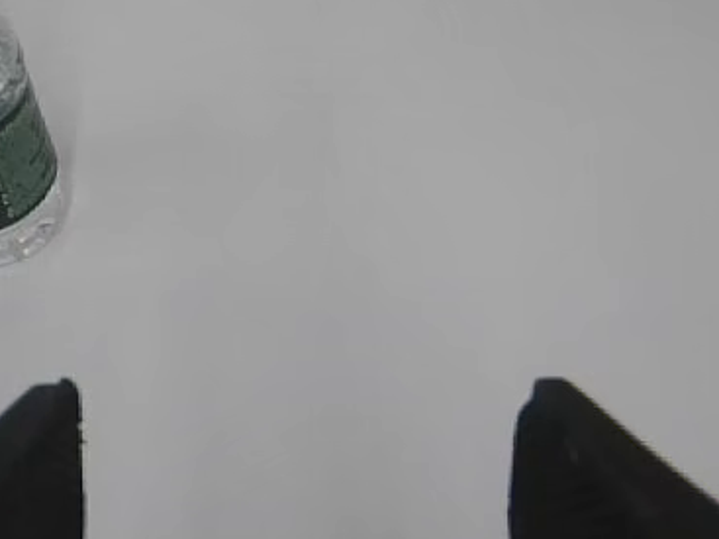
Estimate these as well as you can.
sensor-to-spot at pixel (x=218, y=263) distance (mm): 410
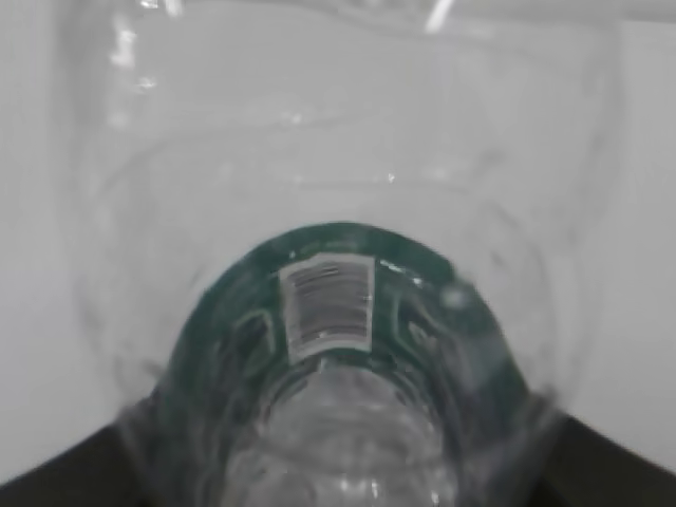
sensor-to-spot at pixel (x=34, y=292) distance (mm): 195
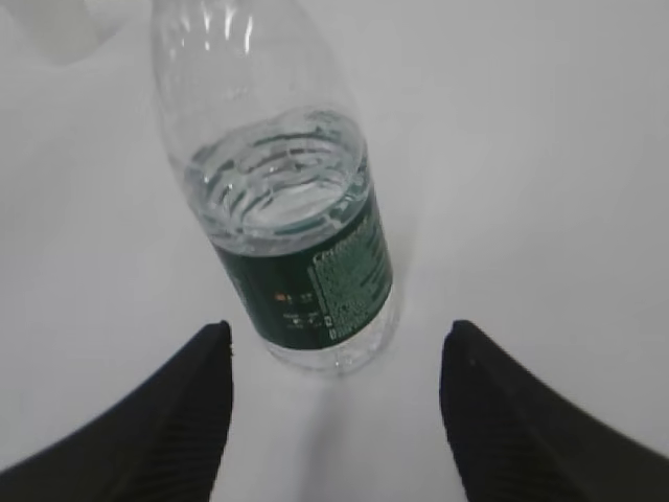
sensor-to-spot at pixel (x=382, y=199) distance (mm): 278
